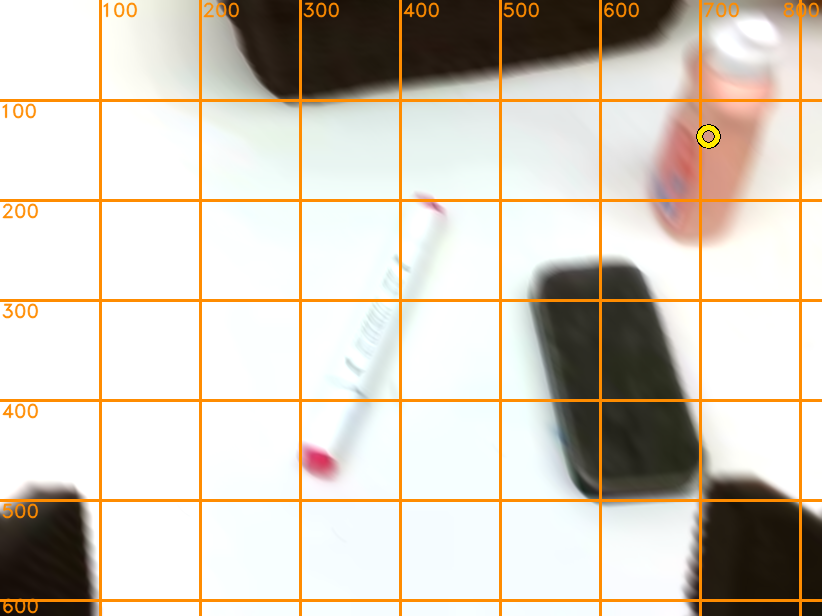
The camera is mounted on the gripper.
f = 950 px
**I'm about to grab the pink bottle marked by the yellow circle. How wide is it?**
About 3.9cm.

